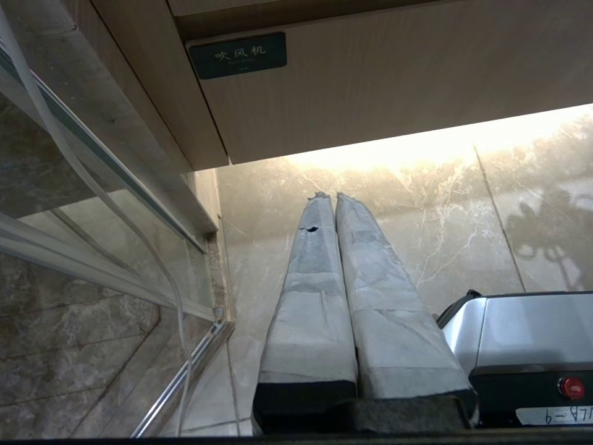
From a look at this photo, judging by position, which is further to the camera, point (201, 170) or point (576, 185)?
point (576, 185)

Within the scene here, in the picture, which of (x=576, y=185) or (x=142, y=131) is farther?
(x=576, y=185)

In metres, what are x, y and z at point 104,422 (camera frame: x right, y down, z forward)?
(-0.281, 0.293, 0.576)

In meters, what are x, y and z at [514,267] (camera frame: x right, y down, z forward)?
(0.441, 0.091, 0.792)

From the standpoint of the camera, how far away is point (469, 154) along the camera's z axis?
869 mm

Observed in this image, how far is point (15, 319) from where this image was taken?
622 millimetres

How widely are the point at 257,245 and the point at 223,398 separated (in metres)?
0.276

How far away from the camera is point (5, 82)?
0.219 meters

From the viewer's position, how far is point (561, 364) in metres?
0.480

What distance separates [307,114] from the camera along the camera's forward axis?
507 mm

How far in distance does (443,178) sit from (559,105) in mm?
256

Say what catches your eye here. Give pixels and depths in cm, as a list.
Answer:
- small dark label (236, 54): 37.9 cm

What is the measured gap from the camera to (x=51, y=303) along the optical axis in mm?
634

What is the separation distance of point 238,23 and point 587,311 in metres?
0.538

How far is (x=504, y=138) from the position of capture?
881 mm

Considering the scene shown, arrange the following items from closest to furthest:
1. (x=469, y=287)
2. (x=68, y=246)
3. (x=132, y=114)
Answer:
(x=68, y=246), (x=132, y=114), (x=469, y=287)

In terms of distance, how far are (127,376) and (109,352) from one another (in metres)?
0.047

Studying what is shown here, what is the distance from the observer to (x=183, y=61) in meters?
0.369
